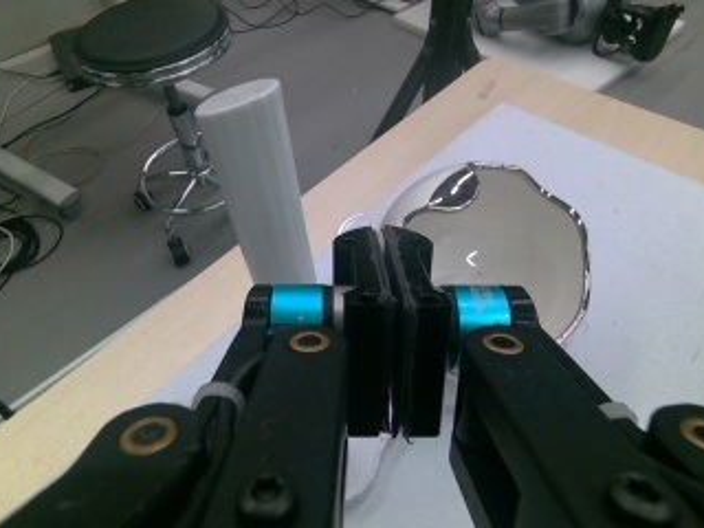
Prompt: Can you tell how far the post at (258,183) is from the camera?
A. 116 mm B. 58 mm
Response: A

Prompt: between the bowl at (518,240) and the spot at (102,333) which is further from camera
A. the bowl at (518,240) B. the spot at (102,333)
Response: B

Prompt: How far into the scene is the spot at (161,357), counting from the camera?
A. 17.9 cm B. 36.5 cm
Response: B

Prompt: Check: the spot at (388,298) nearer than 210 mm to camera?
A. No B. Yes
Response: B

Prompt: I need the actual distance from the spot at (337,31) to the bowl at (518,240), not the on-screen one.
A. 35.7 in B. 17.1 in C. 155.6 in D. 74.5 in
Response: D

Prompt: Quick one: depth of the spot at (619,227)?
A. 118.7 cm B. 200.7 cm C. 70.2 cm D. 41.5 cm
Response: D

